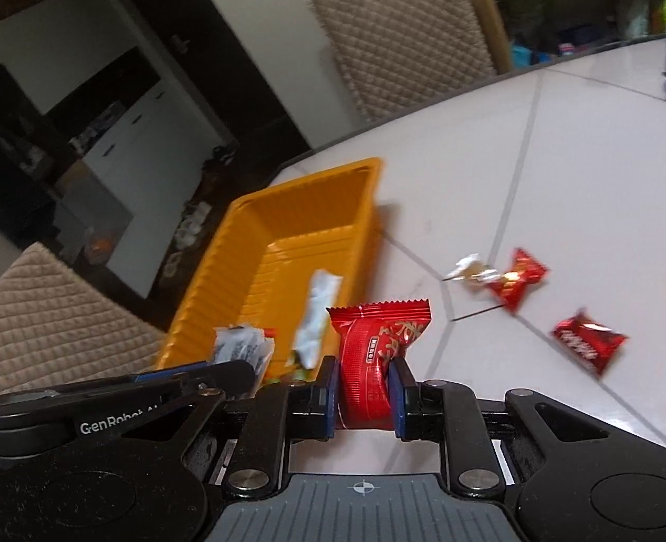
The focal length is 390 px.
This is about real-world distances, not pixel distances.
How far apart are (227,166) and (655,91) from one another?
2928 millimetres

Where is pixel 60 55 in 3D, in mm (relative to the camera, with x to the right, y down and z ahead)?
(-1781, -1361, 1776)

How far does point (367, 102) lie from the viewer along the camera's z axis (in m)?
1.132

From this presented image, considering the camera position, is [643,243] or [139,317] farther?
[139,317]

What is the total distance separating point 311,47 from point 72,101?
67.60 inches

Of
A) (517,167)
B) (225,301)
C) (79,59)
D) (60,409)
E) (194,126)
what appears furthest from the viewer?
(194,126)

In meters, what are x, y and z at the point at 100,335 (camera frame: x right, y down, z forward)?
(-0.602, 0.164, 0.875)

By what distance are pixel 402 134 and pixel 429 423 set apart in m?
0.523

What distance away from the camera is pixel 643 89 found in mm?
357

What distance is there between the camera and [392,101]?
3.682 ft

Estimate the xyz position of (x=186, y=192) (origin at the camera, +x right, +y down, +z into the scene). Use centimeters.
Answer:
(-106.1, -56.3, 265.9)

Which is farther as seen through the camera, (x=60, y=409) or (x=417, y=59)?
(x=417, y=59)

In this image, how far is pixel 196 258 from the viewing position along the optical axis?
2302mm

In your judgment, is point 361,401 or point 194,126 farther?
point 194,126

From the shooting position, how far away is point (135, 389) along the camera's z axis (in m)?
0.134

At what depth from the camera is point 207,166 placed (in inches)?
113.14

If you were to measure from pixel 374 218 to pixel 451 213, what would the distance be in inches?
3.23

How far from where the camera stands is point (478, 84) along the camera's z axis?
21.34 inches

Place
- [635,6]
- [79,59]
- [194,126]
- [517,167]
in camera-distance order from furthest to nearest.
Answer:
[194,126] > [79,59] > [635,6] > [517,167]

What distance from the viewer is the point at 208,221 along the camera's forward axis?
2.519m

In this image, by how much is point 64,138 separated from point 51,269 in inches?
59.57

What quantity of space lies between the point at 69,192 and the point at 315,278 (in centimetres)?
229.0

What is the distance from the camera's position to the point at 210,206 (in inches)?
103.43
